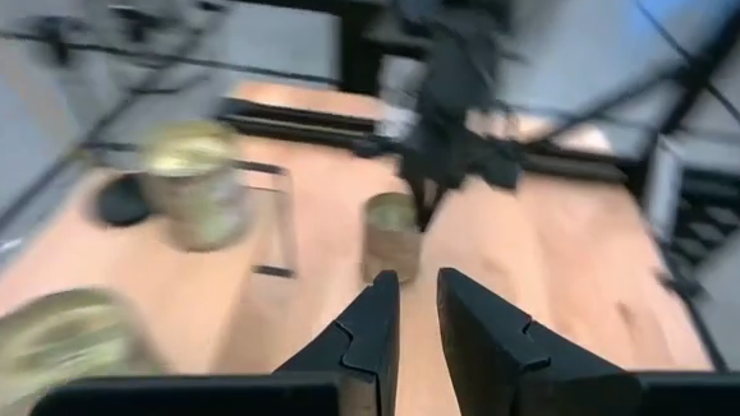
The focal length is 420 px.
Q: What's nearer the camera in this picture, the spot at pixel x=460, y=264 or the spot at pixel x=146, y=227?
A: It's the spot at pixel x=146, y=227.
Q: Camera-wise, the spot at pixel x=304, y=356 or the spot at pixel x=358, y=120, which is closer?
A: It looks like the spot at pixel x=304, y=356 is nearer.
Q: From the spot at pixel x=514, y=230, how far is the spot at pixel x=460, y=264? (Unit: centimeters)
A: I get 11.8 cm.
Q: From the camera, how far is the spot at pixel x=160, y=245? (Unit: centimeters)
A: Approximately 37.0 cm.
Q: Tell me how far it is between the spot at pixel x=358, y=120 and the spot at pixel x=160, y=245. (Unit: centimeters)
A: approx 48.4 cm
